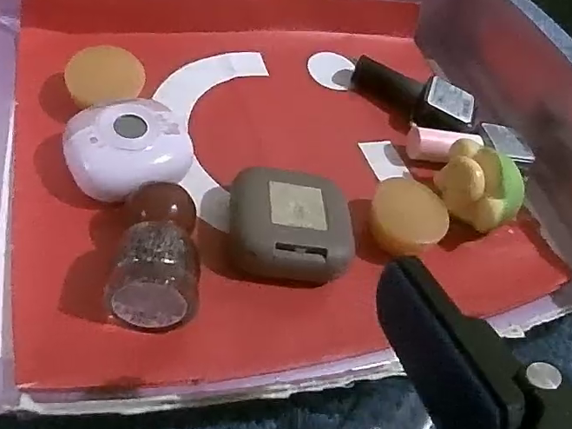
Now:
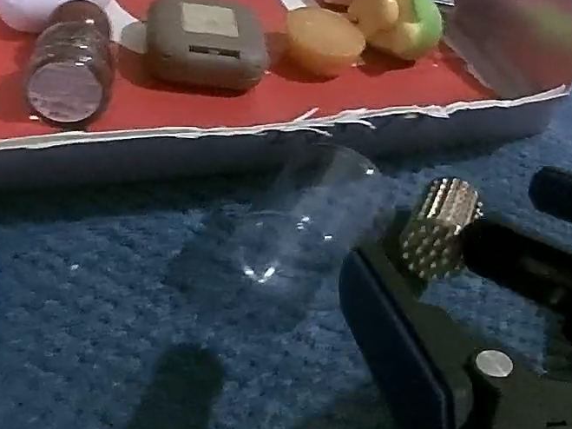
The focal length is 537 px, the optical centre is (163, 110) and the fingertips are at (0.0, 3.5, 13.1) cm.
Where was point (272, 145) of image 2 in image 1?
[354, 388]
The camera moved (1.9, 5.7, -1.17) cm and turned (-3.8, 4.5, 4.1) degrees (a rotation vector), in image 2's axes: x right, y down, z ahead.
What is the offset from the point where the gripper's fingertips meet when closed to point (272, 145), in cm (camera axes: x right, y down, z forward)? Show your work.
Match in image 1: (354, 388)
Lens distortion: too large to triangulate
Depth ≈ 15.8 cm
Right of the camera = (x - centre x) · depth / focal length = (272 - 163) · 15.8 / 537 = 3.2 cm
Down from the camera = (y - centre y) · depth / focal length = (145 - 110) · 15.8 / 537 = 1.0 cm
Offset = (right, down, depth) - fingertips = (3.2, 1.0, 15.8) - (0.0, 3.5, 13.1) = (3.2, -2.5, 2.7) cm
Between the fingers? no
